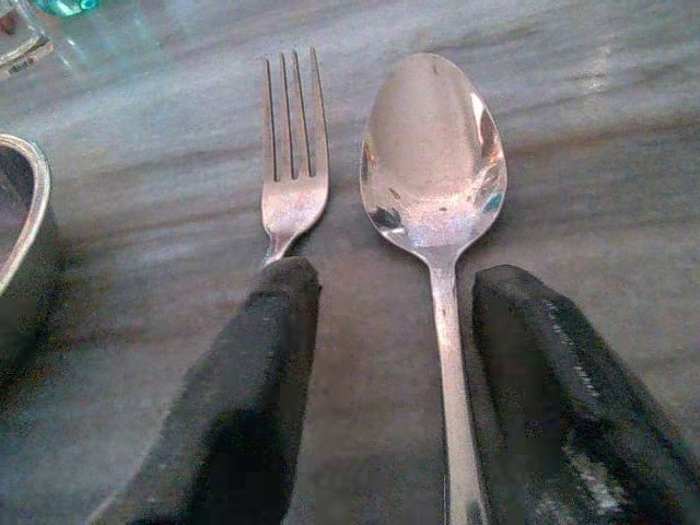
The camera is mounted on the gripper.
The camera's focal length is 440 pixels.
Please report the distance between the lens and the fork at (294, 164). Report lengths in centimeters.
15.2

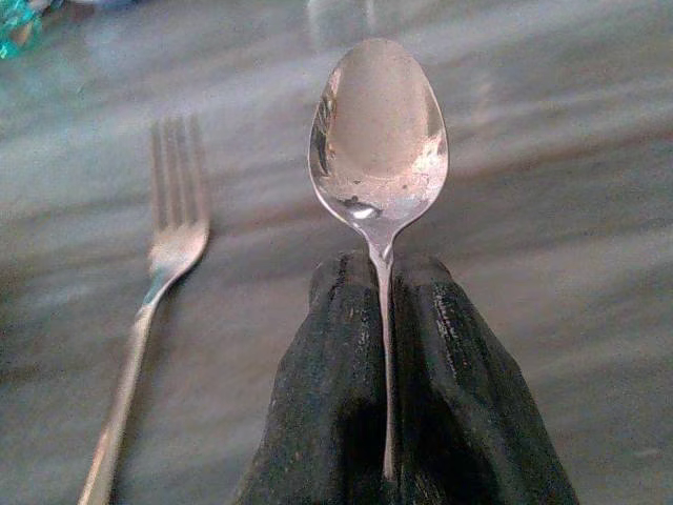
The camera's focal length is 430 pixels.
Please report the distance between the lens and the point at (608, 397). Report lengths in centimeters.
10.0

